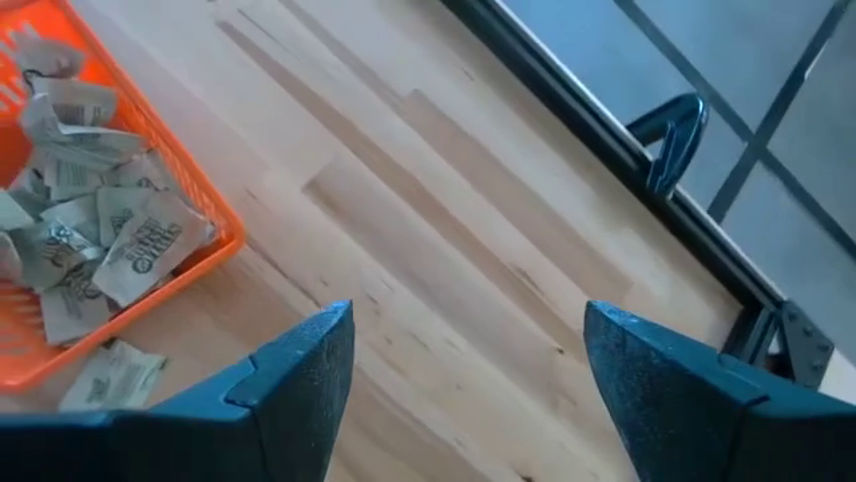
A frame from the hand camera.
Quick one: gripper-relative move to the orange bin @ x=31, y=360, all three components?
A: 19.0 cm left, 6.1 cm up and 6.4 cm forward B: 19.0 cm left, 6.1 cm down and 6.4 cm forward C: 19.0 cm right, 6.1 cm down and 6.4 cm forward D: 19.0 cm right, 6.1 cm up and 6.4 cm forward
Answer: B
